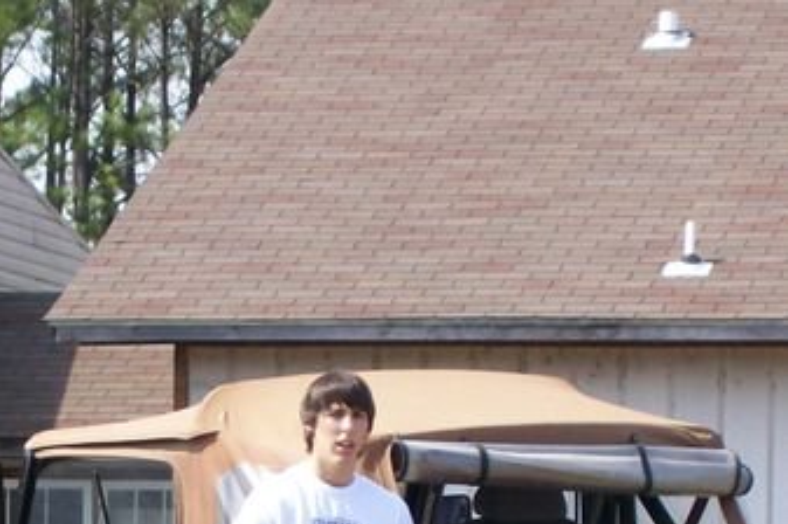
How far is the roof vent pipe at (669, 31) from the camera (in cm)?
2711.3
